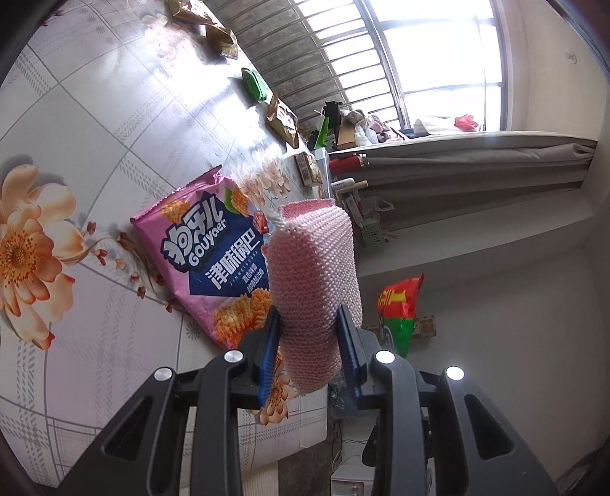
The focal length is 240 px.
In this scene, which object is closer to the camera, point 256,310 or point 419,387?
point 419,387

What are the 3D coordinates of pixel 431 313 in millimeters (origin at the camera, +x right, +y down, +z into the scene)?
(1015, 453, 1657)

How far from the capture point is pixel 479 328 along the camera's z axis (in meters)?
1.40

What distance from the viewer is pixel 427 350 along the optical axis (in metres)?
1.55

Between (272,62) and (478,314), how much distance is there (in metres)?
2.62

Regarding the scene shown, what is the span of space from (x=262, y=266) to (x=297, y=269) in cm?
14.0

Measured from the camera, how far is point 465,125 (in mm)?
1400

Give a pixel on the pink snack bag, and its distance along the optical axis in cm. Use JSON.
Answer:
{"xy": [206, 244], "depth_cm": 18.7}

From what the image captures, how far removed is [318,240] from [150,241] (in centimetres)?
12.0

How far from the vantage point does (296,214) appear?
0.416 feet

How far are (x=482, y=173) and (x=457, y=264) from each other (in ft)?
2.03

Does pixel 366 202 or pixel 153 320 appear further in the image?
pixel 366 202

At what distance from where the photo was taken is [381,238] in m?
1.35

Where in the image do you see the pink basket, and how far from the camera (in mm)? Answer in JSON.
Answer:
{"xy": [315, 282], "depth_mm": 103}

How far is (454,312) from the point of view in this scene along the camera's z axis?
1.56m

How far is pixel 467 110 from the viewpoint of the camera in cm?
156.1

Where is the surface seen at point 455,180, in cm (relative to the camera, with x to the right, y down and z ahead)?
(92.7, -46.6, 117.1)

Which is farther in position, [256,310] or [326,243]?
[256,310]

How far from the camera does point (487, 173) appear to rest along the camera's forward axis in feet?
3.48
